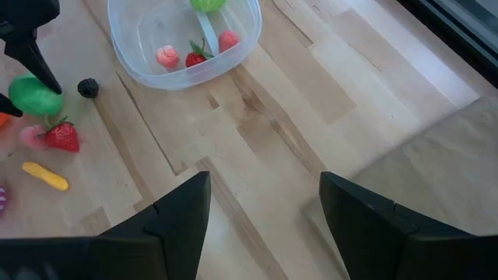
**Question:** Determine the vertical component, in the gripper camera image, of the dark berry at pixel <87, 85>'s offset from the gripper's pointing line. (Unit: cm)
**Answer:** 1.0 cm up

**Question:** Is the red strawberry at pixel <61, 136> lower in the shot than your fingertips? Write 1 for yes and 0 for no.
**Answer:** 0

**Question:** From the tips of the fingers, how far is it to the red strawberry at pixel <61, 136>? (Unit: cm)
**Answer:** 28.6 cm

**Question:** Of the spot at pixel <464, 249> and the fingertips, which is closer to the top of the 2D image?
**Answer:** the fingertips

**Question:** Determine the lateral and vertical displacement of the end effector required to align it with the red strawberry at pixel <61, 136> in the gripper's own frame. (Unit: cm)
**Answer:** 22.4 cm left, then 4.0 cm down

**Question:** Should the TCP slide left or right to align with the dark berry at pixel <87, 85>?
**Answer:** left

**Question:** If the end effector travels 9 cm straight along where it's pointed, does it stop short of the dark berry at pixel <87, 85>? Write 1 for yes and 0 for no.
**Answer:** 1

